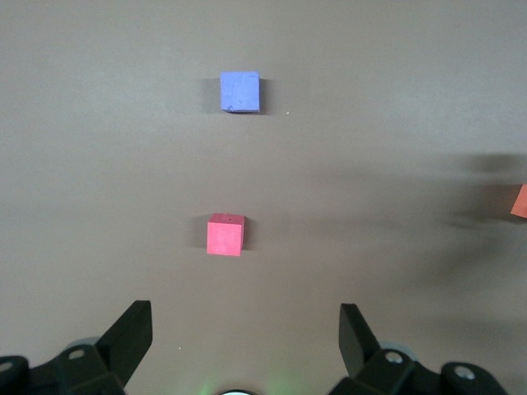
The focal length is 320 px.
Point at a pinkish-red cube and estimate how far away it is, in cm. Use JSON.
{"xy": [226, 226], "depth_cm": 56.1}
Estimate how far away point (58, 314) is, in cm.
66.3
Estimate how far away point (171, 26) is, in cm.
54.6
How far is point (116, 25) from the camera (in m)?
0.55
